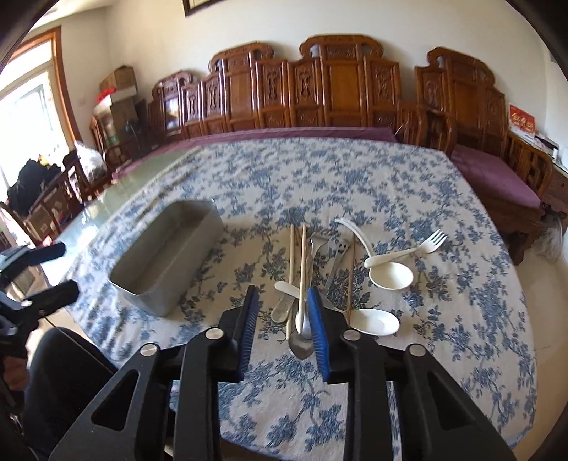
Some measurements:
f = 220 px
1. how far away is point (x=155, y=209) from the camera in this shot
Along the camera's viewing axis, point (x=155, y=209) is 49.0 cm out.
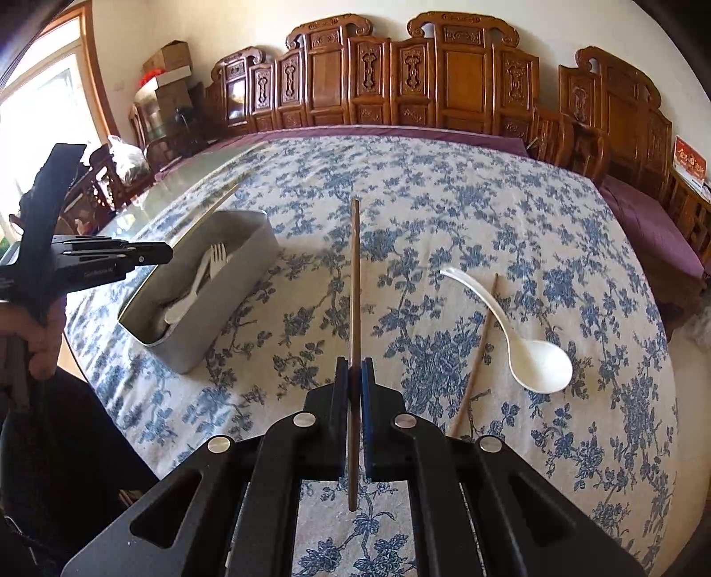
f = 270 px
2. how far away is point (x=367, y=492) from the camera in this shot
Along the camera's viewing axis, point (x=367, y=492) is 15.6 cm out.
